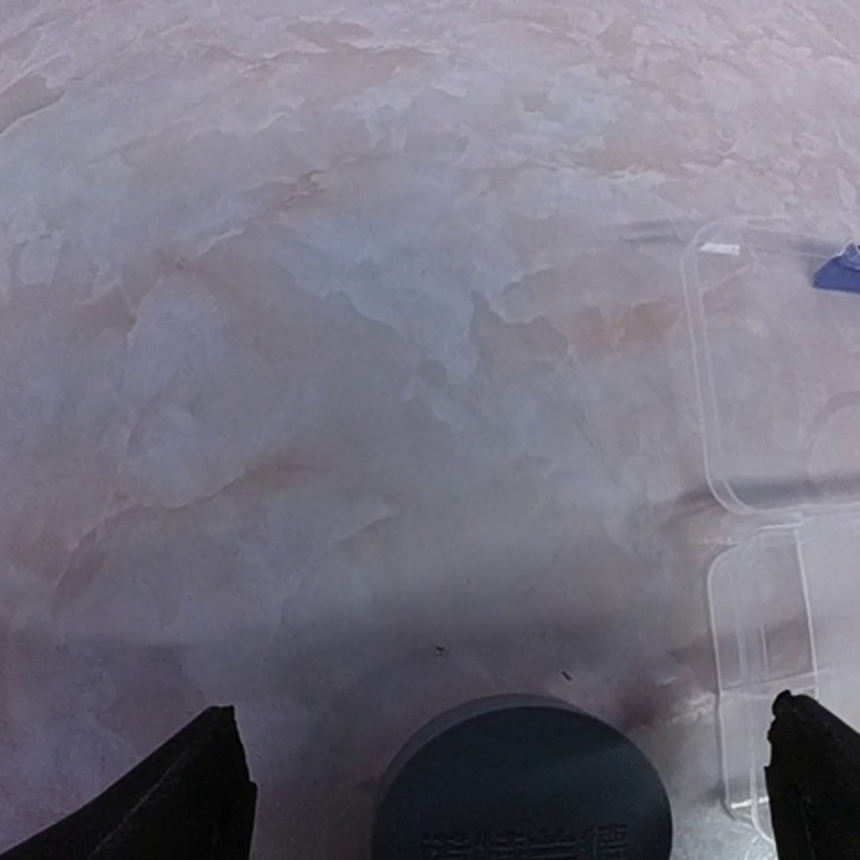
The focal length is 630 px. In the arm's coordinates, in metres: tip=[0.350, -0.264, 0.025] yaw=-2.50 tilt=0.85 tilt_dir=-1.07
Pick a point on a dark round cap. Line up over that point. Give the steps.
Dark round cap: pixel (527, 778)
Going straight down, the gripper lands at: (507, 744)
Offset right in the picture: about 0.002 m
Offset up in the picture: about -0.005 m
Picture right, in the arm's axes = (cos(yaw), sin(yaw)) = (cos(-2.50), sin(-2.50)) = (-0.801, -0.598)
Picture up, in the arm's axes = (-sin(yaw), cos(yaw)) = (0.598, -0.801)
Move = offset right * picture right + offset up * picture up = 0.002 * (-0.801, -0.598) + (-0.005) * (0.598, -0.801) = (-0.005, 0.003) m
Goal = tip + move = (0.350, -0.264) + (-0.005, 0.003) = (0.345, -0.261) m
Length of the move = sqrt((-0.005)^2 + 0.003^2) = 0.006 m
Lined up to begin with (within 0.02 m)? 0.006 < 0.02, so yes
